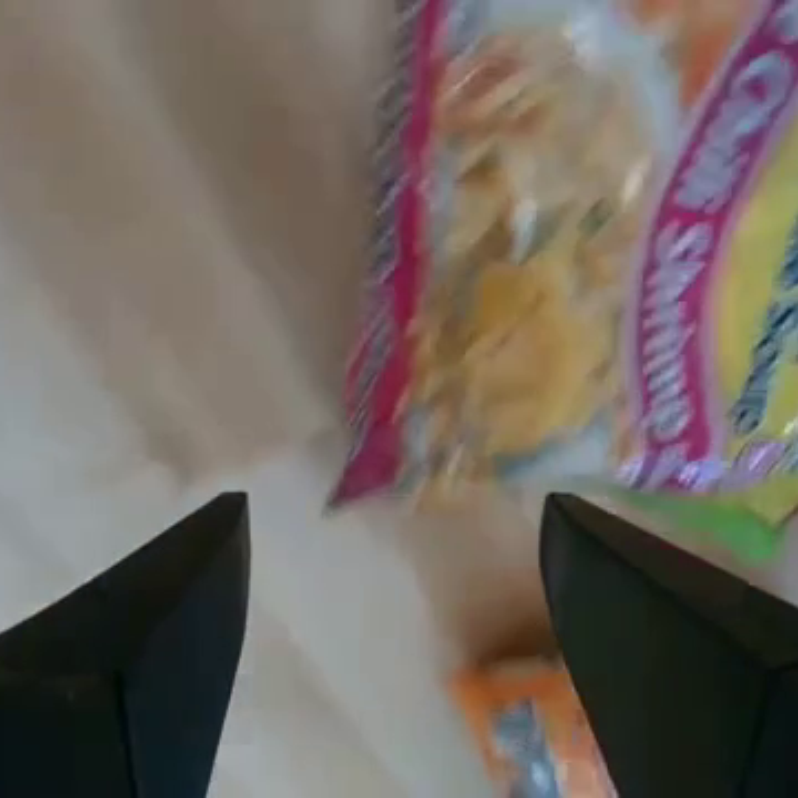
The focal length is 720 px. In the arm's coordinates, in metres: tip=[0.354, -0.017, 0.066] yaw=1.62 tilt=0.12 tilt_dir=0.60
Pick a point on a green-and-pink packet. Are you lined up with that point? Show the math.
Green-and-pink packet: at (615, 264)
Where the gripper would land: (360, 341)
Gap right in the image ≈ 0.043 m
Gap up in the image ≈ 0.030 m
Image right, in the arm's axes = (cos(yaw), sin(yaw)) = (cos(1.62), sin(1.62)) = (-0.049, 0.999)
Image up, in the arm's axes = (-sin(yaw), cos(yaw)) = (-0.999, -0.049)
Move = gap right × image right + gap up × image up = 0.043 × (-0.049, 0.999) + 0.030 × (-0.999, -0.049) = (-0.032, 0.041) m
Target = tip + move = (0.354, -0.017) + (-0.032, 0.041) = (0.322, 0.024) m
Distance to move = √((-0.032)² + 0.041²) = 0.052 m
Lined up (within 0.02 m)? 0.052 ≥ 0.02, so no
